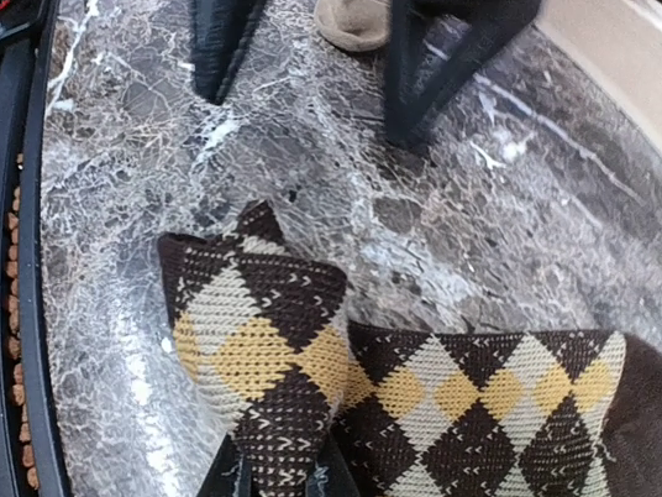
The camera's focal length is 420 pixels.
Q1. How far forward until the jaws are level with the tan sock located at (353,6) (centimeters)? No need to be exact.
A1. Roughly 15 centimeters.

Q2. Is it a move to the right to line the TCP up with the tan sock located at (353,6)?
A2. Yes.

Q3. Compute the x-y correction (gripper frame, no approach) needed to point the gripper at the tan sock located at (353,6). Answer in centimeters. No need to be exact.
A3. Right 4 centimeters; up 10 centimeters.

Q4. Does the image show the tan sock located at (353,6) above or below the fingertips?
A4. Above.

